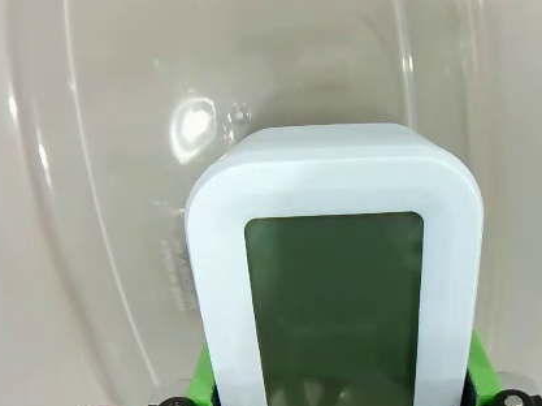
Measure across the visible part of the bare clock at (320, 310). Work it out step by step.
Actual size ≈ 6.1 cm
Endpoints: (202, 313), (474, 307)
Size in pixels = √((474 − 202)² + (313 − 307)²) = 272 px
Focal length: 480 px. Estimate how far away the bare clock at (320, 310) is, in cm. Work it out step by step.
Distance from the camera = focal length × actual size ÷ size in pixels = 480 × 6.1 ÷ 272 = 10.8 cm
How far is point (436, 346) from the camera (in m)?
0.105
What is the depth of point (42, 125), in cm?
14.8
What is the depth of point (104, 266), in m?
0.169
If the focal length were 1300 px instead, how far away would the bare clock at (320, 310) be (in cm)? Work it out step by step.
Distance from the camera = focal length × actual size ÷ size in pixels = 1300 × 6.1 ÷ 272 = 29.2 cm
